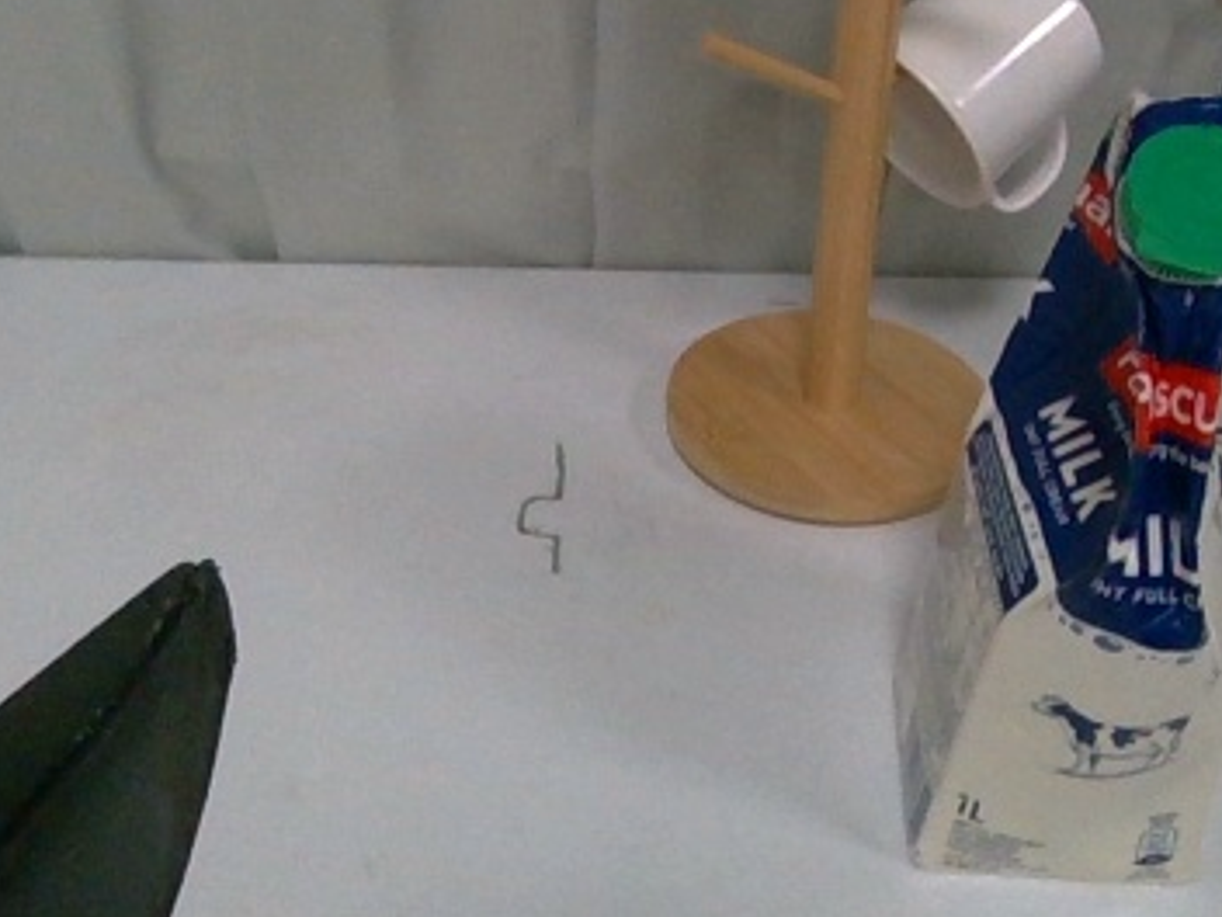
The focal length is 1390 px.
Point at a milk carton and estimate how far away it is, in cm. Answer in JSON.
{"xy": [1057, 689], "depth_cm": 31.6}
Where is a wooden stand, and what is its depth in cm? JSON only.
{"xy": [821, 411], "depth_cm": 52.6}
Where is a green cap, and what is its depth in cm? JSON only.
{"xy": [1195, 203], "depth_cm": 27.7}
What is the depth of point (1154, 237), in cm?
27.7
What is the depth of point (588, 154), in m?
0.594
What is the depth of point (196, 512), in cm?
49.6
